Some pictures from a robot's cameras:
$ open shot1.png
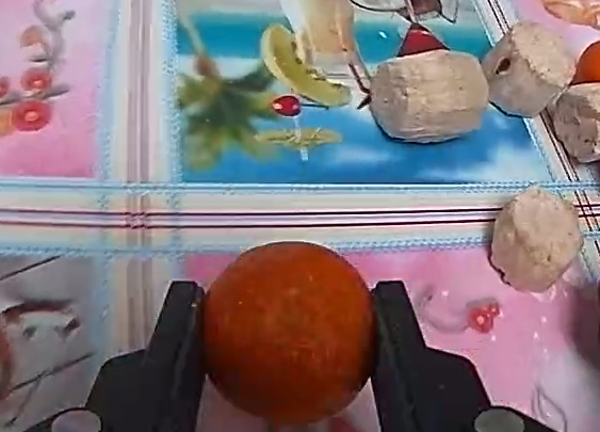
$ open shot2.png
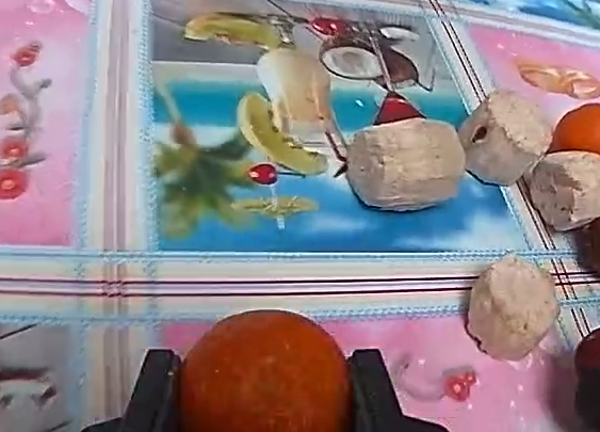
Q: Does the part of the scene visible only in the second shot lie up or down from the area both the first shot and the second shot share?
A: Up
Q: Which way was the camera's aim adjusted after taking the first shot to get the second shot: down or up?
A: Up
